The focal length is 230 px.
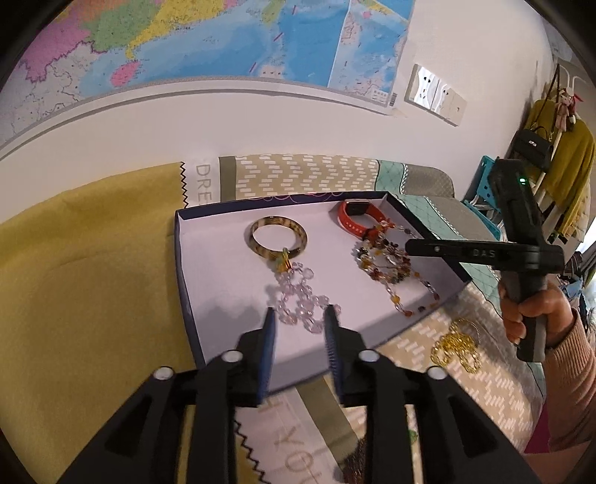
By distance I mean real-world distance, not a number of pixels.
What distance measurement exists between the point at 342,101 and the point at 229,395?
15.10 inches

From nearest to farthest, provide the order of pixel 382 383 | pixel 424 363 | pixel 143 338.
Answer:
pixel 382 383 → pixel 143 338 → pixel 424 363

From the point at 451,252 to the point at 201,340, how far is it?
227mm

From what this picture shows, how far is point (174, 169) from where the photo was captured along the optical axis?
9.63 inches

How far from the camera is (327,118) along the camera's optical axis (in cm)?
31.0

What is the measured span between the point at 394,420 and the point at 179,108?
1.075 feet

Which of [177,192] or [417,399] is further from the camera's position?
[177,192]

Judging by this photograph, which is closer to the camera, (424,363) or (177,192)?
(424,363)

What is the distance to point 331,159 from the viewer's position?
34.9 cm

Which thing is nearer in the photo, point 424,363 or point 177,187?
point 424,363

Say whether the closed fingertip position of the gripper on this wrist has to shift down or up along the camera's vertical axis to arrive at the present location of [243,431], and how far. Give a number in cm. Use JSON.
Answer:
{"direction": "down", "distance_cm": 8.0}

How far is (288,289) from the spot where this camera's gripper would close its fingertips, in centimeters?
7.3

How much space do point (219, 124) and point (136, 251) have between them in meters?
0.188

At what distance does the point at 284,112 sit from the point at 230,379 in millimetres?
324

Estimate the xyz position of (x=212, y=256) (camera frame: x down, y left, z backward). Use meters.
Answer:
(-0.001, 0.083, -0.210)

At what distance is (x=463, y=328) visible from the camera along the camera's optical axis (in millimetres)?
207

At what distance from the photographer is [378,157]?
1.343ft

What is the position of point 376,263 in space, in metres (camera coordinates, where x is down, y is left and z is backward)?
(0.006, -0.088, -0.246)

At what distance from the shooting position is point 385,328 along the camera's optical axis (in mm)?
192

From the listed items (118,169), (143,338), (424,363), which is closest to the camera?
(143,338)

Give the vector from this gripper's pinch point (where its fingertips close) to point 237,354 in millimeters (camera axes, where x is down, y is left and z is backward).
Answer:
(2, 23, 53)

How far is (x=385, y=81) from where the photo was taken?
0.287 m

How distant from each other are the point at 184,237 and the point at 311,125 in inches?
9.70

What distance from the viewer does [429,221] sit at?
35.7cm

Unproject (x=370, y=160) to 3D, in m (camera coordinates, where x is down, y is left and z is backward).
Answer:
(-0.183, -0.137, -0.390)

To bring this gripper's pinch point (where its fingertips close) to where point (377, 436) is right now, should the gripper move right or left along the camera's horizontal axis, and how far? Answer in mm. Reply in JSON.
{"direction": "right", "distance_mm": 20}

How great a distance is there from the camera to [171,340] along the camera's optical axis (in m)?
0.148
